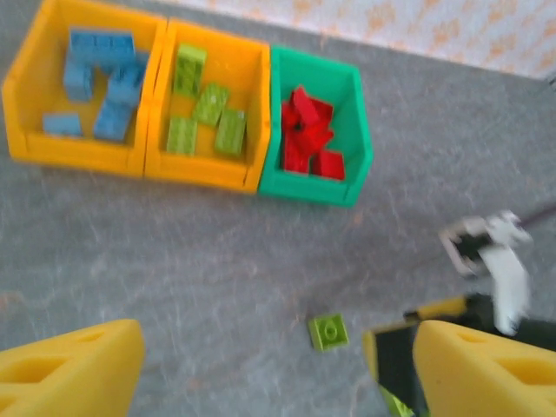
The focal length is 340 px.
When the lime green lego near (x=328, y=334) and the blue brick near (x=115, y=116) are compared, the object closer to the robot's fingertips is the lime green lego.
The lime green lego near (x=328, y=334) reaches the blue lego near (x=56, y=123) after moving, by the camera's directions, 10.9 in left, 8.5 in up and 0.6 in back.
